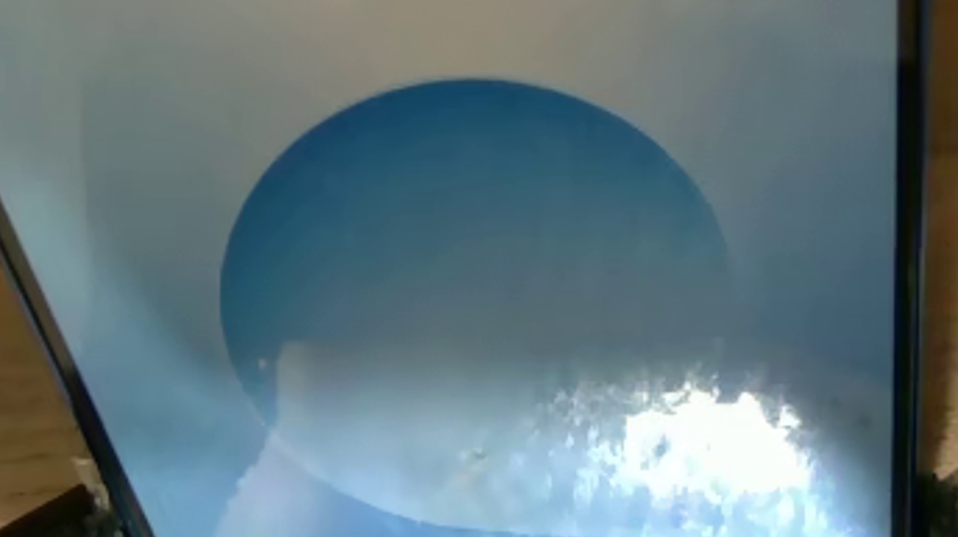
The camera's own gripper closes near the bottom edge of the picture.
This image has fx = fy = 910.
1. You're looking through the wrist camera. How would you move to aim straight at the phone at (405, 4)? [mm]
Translate 10 millimetres to the left and 55 millimetres up.
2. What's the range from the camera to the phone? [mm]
Estimated at 73 millimetres.
